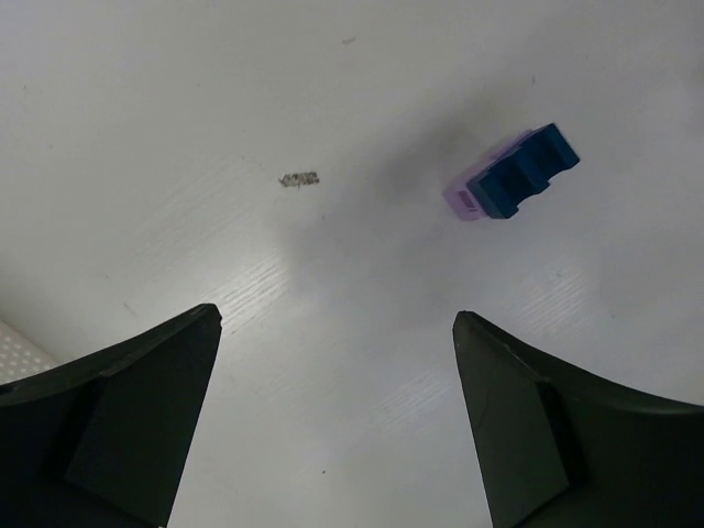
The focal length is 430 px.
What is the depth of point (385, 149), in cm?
34.7
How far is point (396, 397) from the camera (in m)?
0.368
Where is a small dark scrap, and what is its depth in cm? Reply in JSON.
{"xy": [297, 180], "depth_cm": 34.6}
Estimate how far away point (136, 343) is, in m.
0.105
